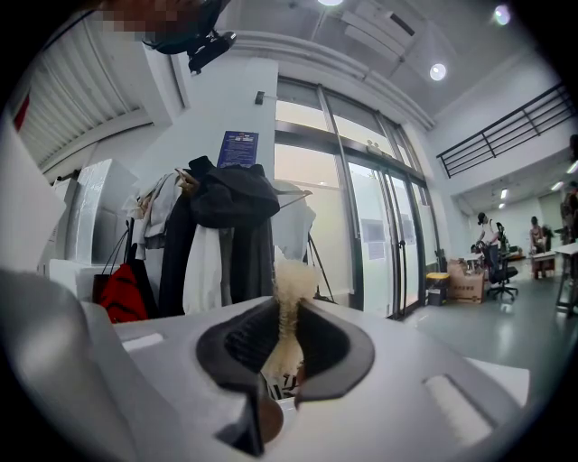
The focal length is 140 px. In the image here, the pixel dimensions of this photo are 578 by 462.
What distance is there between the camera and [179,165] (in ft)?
2.747

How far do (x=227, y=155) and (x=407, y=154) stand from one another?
410.5 cm

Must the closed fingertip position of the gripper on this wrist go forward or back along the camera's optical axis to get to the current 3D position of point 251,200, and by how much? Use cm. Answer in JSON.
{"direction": "forward", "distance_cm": 39.4}

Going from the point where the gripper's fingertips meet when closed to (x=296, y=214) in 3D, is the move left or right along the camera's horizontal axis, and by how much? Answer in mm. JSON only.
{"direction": "right", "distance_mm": 41}

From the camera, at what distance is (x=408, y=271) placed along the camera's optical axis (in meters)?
1.728

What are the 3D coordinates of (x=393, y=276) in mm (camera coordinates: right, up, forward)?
(1509, -687, 1659)

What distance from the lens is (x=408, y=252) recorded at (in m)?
1.795

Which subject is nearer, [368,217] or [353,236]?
[353,236]

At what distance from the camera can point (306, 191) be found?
65.3 cm

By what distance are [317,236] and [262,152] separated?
98.4cm

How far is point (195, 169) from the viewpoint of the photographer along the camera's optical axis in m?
0.591

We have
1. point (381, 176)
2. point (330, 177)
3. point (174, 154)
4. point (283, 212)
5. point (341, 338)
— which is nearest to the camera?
point (341, 338)

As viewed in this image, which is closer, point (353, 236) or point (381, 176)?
point (353, 236)

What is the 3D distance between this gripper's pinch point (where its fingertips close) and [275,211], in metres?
0.460

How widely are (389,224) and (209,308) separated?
2.280 m

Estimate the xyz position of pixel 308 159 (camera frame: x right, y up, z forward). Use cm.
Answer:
(23.2, 92.7, 164.8)

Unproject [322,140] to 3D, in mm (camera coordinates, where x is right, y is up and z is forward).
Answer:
(437, 1220, 1620)

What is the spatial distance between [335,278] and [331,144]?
69.31 inches

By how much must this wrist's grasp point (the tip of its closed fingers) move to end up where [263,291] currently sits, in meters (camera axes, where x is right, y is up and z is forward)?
(-0.100, -0.187, 0.393)

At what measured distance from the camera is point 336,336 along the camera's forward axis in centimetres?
6.1

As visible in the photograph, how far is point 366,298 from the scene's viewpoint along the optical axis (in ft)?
4.845

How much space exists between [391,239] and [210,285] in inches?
87.29

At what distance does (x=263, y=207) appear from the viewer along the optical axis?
0.523m

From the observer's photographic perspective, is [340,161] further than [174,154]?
Yes

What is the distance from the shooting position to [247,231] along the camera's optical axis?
553mm

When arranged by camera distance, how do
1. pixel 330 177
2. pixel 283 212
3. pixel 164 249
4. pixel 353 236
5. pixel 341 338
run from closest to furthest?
pixel 341 338, pixel 164 249, pixel 283 212, pixel 353 236, pixel 330 177

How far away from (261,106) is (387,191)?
7.031 ft
